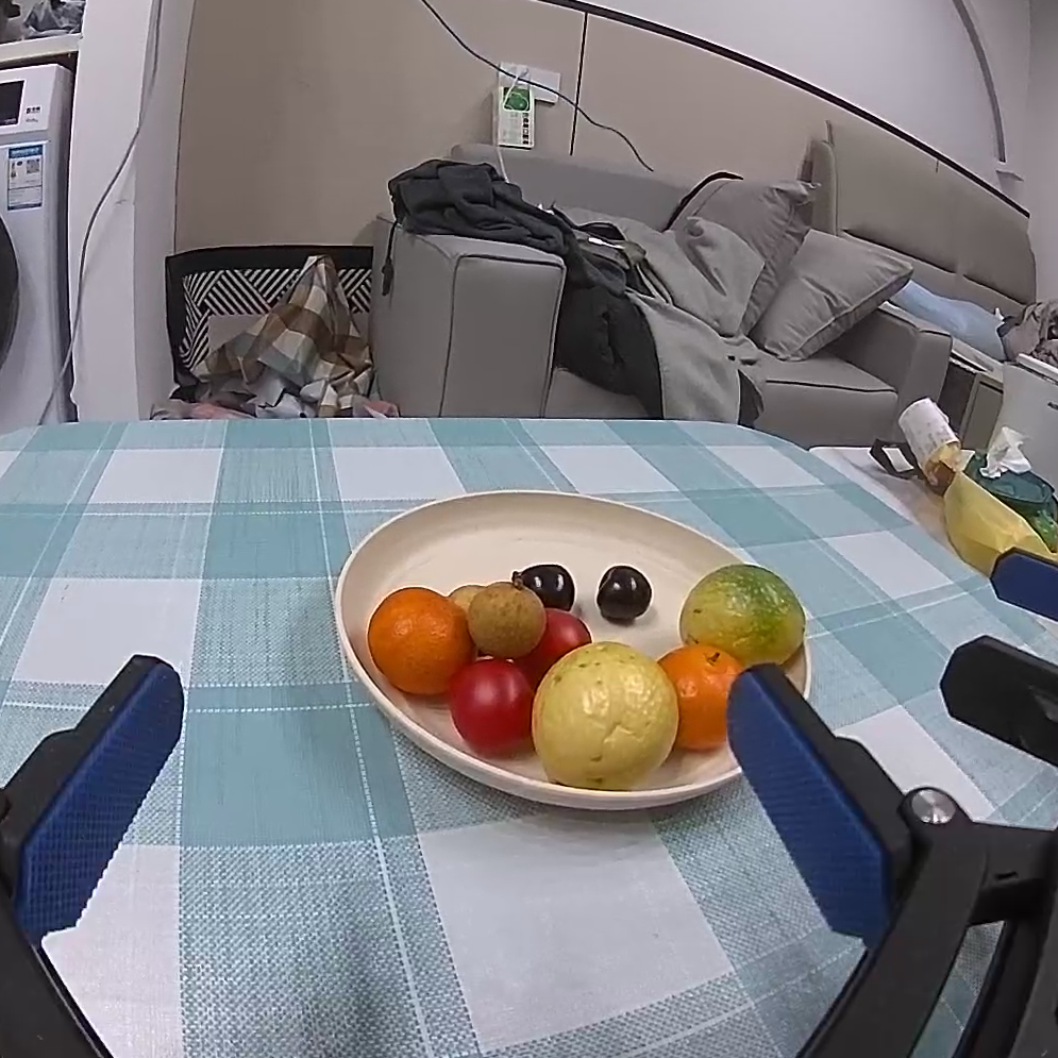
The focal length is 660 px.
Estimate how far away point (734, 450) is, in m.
0.514
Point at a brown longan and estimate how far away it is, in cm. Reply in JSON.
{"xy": [505, 617], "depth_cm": 21.7}
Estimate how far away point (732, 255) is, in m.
1.282
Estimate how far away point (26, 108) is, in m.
0.787
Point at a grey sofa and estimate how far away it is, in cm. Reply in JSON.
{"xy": [826, 388], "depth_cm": 123.4}
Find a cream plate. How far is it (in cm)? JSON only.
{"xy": [471, 510], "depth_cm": 32.9}
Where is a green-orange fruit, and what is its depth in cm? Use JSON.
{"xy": [742, 614], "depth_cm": 22.9}
